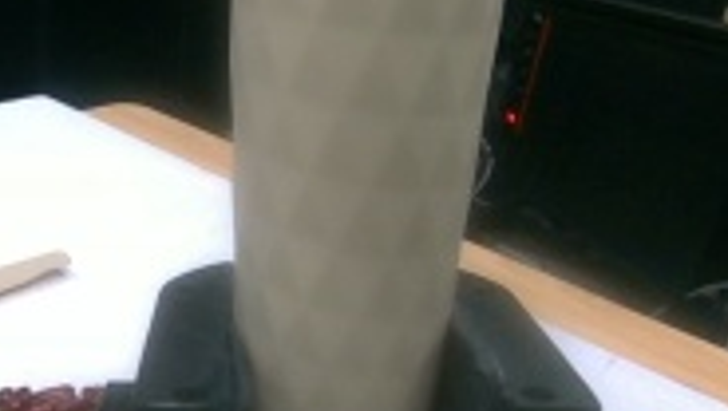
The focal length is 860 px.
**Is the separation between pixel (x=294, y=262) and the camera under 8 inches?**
yep

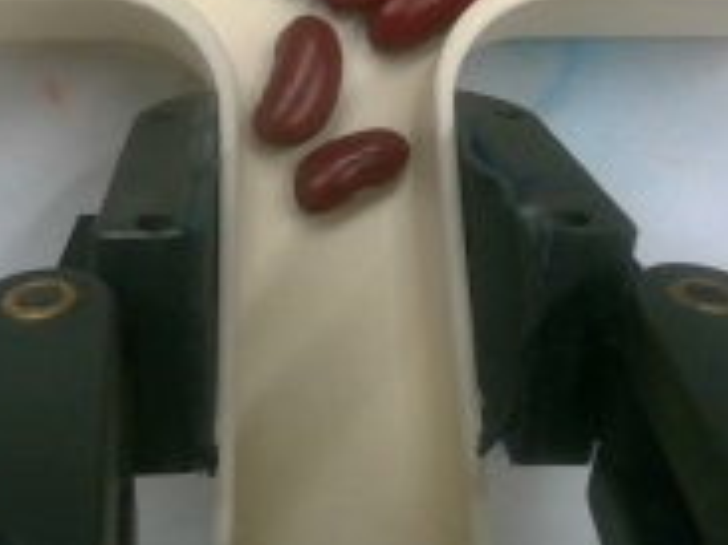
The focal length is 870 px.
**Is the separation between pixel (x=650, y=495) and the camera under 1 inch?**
nope

